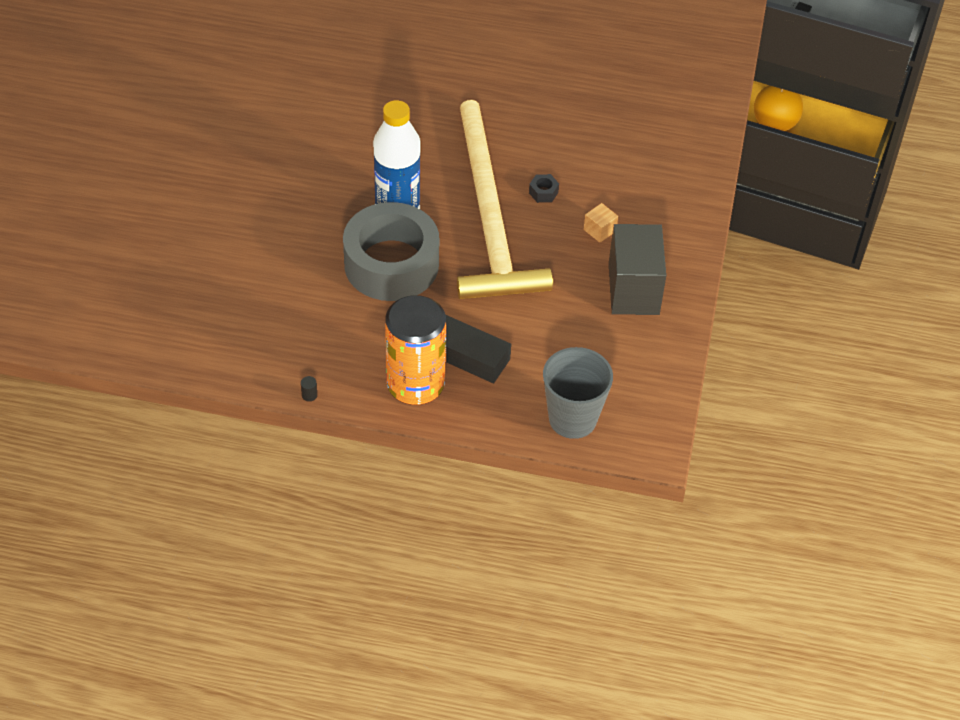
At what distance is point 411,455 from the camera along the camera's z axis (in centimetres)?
303.5

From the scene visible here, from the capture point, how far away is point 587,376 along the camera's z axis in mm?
2025

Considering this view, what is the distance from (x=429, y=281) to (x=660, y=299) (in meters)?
0.27

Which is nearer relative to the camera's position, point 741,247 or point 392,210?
point 392,210

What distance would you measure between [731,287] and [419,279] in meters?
1.26

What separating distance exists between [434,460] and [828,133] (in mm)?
889

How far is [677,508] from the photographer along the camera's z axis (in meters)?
2.99

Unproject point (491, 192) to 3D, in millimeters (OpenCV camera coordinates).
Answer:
(14, -204, 2217)

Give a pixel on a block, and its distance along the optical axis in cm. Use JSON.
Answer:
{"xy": [600, 222], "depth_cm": 218.8}

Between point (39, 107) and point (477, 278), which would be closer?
point (477, 278)

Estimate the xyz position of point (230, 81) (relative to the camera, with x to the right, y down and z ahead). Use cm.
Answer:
(-32.3, -36.1, 235.6)

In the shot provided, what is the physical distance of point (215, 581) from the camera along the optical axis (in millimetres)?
2878

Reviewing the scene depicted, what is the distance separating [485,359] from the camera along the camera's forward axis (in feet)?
6.74

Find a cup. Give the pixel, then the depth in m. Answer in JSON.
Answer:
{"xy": [576, 384], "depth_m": 2.039}

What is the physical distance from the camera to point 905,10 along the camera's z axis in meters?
2.98

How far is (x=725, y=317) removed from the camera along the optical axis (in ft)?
10.61

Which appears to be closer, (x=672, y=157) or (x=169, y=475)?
(x=672, y=157)

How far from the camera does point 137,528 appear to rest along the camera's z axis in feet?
9.62

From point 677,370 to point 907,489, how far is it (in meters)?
1.07
